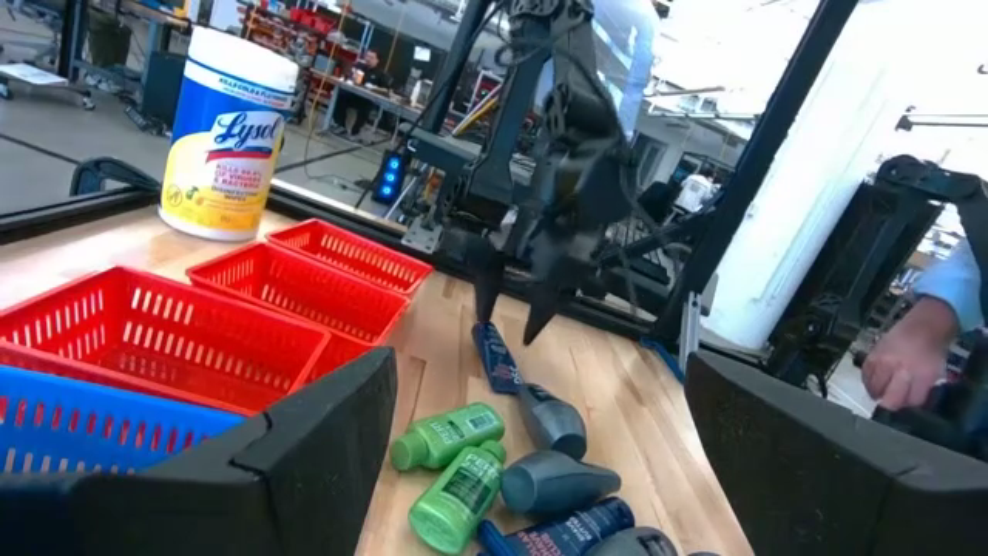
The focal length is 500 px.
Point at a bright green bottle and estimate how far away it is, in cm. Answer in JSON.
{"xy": [451, 507], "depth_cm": 27.3}
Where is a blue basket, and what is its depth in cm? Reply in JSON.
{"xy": [77, 425], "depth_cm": 23.1}
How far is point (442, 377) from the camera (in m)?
0.441
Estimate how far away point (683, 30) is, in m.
3.473
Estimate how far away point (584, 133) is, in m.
0.438
